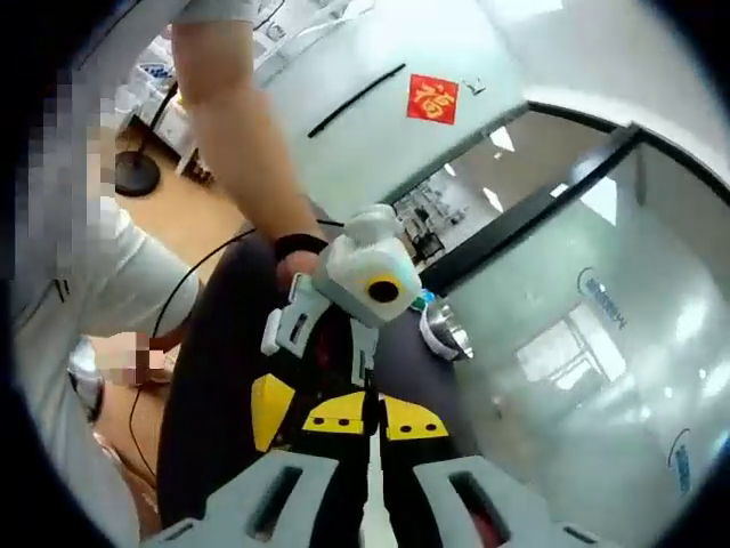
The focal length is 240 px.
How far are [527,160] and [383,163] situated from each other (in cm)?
94.8

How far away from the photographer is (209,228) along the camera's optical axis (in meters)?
1.20

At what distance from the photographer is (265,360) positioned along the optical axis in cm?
21.3

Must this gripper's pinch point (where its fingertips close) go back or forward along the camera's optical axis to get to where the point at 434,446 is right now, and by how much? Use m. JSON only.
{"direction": "back", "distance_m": 0.064}

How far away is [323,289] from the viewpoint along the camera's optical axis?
0.19 metres

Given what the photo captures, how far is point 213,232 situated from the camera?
122.0 cm

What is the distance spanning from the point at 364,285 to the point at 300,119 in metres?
1.57

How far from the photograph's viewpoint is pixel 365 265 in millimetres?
169

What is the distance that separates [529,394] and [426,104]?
1661mm

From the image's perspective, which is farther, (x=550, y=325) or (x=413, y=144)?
(x=413, y=144)

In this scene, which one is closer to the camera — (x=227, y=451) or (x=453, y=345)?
(x=227, y=451)

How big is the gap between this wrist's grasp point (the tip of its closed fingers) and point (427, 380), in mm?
416

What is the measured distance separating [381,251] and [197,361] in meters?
0.18

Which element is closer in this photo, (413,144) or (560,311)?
(560,311)

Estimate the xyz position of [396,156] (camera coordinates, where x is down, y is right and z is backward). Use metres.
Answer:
(-0.839, 0.120, -1.484)

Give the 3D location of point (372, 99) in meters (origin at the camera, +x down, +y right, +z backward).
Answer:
(-1.147, -0.040, -1.218)

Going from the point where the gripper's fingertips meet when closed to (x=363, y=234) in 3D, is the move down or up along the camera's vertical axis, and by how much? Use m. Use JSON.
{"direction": "up", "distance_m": 0.090}

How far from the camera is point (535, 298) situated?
683 mm

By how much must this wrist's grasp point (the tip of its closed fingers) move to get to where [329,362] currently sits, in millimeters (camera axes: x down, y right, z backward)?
(13, -53, -63)

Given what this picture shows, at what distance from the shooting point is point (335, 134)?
133.8cm

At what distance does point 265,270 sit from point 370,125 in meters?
1.43

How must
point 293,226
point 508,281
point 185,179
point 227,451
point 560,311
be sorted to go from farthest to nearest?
1. point 185,179
2. point 508,281
3. point 560,311
4. point 293,226
5. point 227,451

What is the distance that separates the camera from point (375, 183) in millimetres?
1592

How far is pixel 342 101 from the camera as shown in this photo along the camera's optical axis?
1204 millimetres

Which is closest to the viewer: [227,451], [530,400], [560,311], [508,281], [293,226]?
[227,451]

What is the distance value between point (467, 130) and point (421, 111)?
1.184ft

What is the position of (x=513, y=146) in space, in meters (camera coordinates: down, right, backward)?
(-0.892, 0.899, -1.241)
